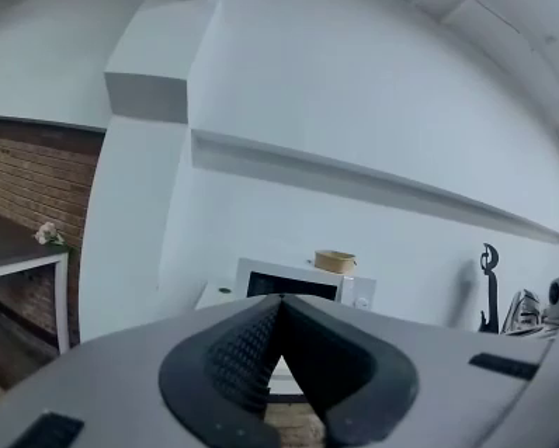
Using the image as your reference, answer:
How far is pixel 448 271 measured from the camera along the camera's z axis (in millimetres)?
1316

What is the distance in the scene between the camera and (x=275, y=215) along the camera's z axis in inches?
42.95

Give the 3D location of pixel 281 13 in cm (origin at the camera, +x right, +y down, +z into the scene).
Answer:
(1.6, -121.7, 87.7)

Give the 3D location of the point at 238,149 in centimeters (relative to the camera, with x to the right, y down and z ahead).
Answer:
(-21.7, -38.4, 104.0)

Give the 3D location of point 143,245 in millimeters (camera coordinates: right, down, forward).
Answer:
(-578, 103, 824)

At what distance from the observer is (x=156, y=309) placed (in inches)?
34.51

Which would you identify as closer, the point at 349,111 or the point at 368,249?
the point at 349,111

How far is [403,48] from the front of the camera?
3.366 feet

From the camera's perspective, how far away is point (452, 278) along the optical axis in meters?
1.33

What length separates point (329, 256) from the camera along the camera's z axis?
0.65 metres

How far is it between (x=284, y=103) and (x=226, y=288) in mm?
944

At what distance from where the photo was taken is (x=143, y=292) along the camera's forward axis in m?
0.83

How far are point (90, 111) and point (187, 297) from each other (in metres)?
1.11

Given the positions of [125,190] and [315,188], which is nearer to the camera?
[125,190]

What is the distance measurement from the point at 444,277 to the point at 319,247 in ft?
3.35

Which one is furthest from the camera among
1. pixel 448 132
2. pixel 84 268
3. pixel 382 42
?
pixel 448 132

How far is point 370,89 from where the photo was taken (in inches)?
38.92

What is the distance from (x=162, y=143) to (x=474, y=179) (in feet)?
6.28

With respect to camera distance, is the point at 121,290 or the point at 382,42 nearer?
the point at 121,290

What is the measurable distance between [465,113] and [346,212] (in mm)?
1248

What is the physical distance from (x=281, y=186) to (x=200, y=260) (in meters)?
0.57

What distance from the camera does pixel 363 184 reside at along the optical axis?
45.71 inches

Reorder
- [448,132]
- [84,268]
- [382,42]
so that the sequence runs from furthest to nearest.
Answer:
[448,132] > [382,42] > [84,268]
